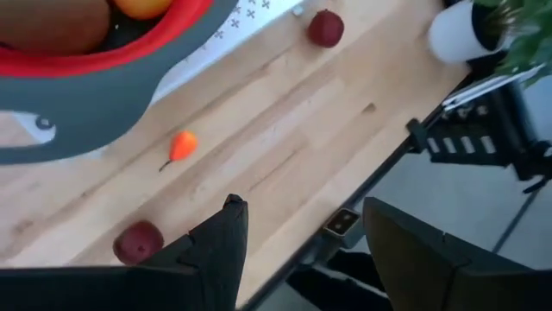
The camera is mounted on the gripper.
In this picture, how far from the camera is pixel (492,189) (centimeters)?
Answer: 216.8 centimeters
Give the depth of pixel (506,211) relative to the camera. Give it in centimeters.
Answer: 225.9 centimeters
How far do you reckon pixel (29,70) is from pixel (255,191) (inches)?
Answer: 11.2 inches
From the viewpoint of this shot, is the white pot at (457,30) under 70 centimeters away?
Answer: yes
